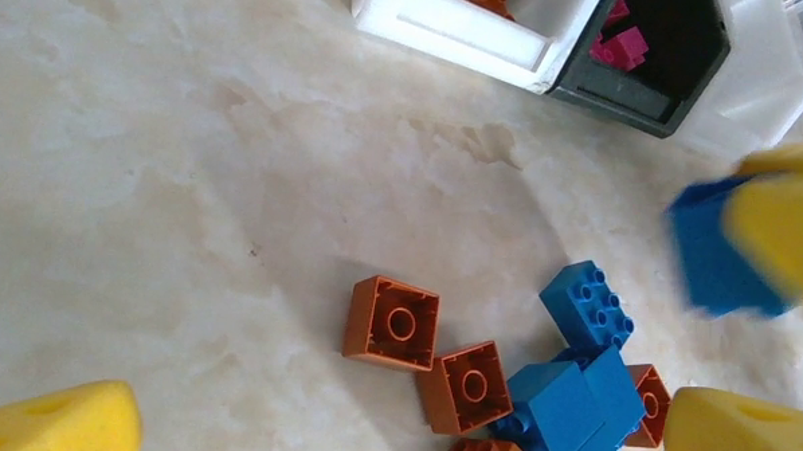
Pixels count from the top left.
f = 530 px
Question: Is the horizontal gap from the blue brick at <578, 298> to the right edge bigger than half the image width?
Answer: no

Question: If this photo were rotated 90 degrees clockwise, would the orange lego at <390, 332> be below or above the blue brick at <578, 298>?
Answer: above

